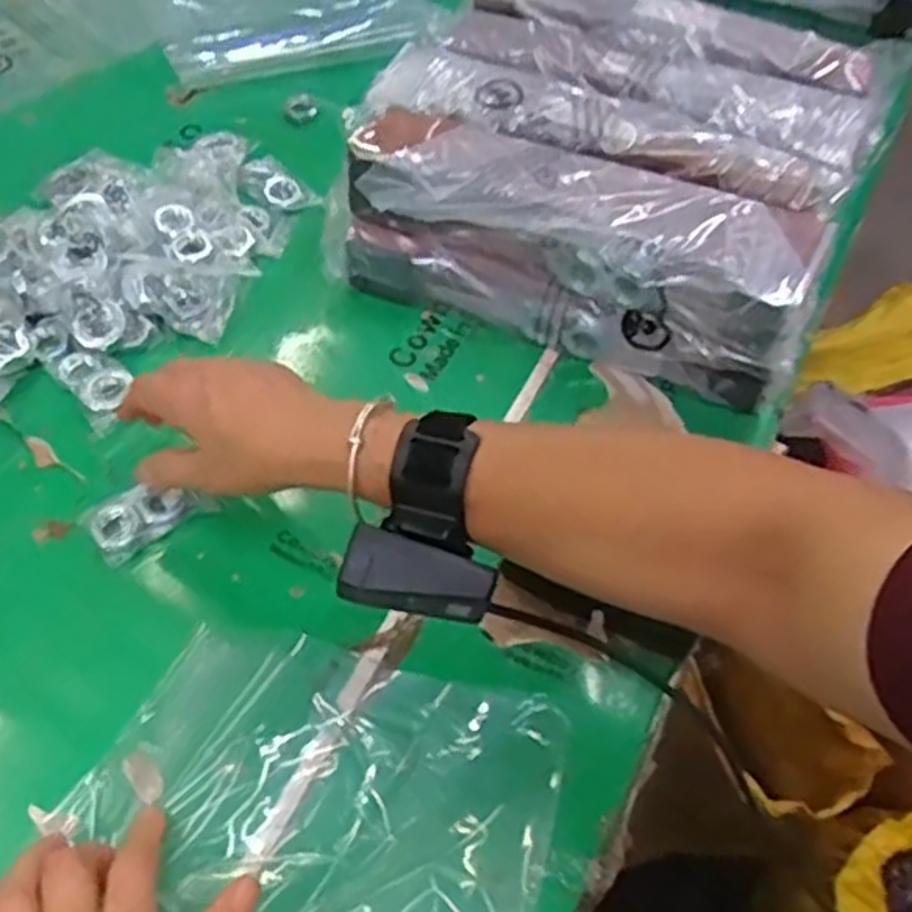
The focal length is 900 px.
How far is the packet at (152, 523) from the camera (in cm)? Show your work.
Endpoints: (108, 563), (208, 500)
Physical size ≈ 7.1 cm
Size in pixels = √((208 - 108)² + (563 - 500)²) = 118 px
Distance = focal length × physical size / size in pixels = 900 × 7.1 / 118 = 54.2 cm
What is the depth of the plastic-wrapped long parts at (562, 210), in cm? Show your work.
Endpoints: (351, 152), (818, 265)
Physical size ≈ 31.1 cm
Size in pixels = √((818 - 351)² + (265 - 152)²) = 480 px
Distance = focal length × physical size / size in pixels = 900 × 31.1 / 480 = 58.3 cm
